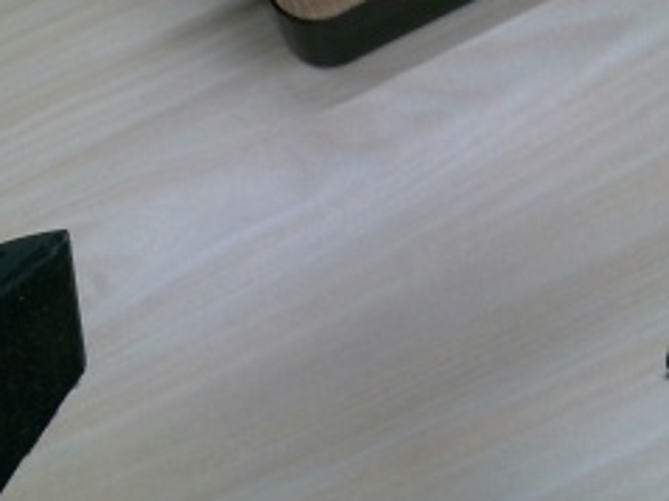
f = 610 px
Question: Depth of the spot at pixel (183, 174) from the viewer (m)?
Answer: 0.232

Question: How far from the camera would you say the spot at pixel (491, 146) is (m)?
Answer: 0.218

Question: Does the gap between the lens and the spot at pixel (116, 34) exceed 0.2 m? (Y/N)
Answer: Y

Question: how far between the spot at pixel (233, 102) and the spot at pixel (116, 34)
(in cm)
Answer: 6.3

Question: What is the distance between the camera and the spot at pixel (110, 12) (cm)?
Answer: 25.7

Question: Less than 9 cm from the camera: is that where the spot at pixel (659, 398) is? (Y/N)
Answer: N

